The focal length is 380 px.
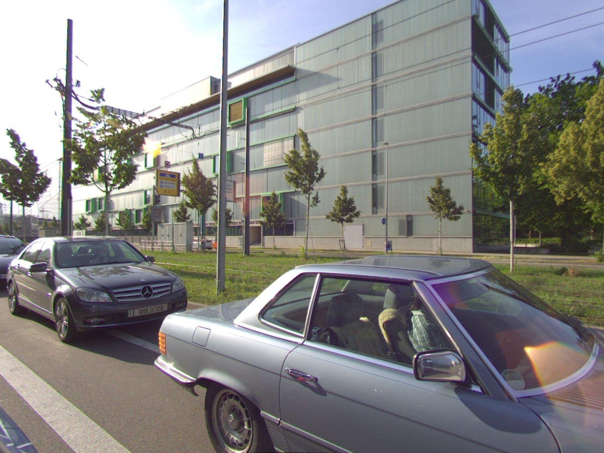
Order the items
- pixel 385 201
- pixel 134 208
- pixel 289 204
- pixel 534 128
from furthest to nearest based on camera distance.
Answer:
pixel 134 208
pixel 289 204
pixel 385 201
pixel 534 128

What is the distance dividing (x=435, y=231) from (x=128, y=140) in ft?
103

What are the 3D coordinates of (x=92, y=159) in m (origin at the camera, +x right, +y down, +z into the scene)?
(-7.24, -2.27, 12.83)

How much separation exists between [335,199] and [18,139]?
32274mm

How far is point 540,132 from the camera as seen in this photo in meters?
12.8

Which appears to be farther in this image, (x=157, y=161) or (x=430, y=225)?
(x=157, y=161)

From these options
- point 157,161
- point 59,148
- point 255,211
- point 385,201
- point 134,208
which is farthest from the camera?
point 134,208

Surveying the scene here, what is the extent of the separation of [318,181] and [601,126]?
17371mm

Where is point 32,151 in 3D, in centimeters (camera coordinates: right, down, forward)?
(-1412, -381, 1933)

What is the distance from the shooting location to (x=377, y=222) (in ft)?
136

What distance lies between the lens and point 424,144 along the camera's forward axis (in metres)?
38.5

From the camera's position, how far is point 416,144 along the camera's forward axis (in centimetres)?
3900

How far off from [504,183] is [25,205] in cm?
2234

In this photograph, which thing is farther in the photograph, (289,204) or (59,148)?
(289,204)

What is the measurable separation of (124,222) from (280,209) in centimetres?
3972

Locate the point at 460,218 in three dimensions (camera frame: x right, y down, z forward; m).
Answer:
(12.91, -0.66, 31.05)

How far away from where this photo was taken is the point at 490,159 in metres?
13.7

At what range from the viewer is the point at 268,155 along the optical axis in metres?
52.4

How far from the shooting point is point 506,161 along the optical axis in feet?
43.5

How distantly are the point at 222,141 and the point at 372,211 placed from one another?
35326 mm

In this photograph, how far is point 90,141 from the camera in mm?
12152

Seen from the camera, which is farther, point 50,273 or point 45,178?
point 45,178

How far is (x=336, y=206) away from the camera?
125 ft
